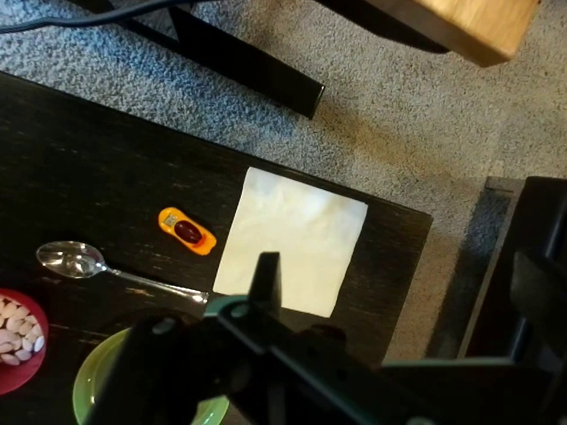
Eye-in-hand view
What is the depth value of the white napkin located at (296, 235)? Maybe 56.4 cm.
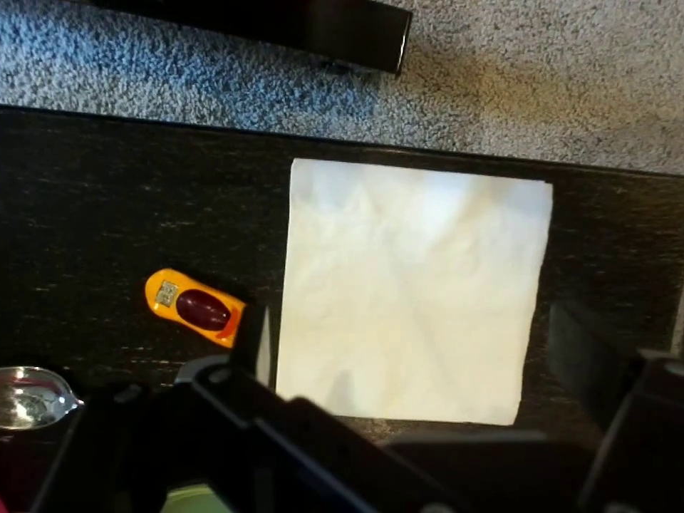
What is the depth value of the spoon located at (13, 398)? Maybe 31.9 cm.
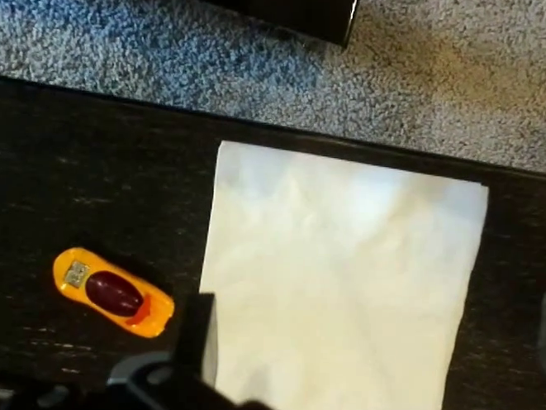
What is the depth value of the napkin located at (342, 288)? Maybe 37.1 cm.
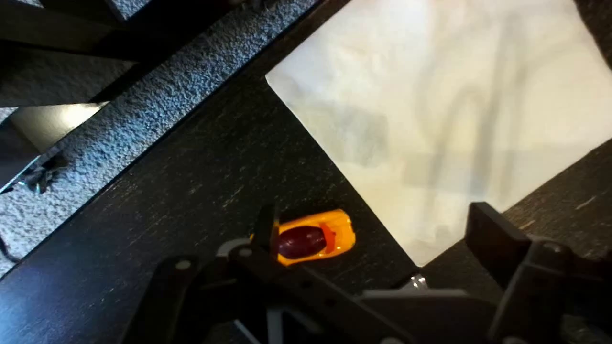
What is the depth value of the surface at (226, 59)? Maybe 63.4 cm.
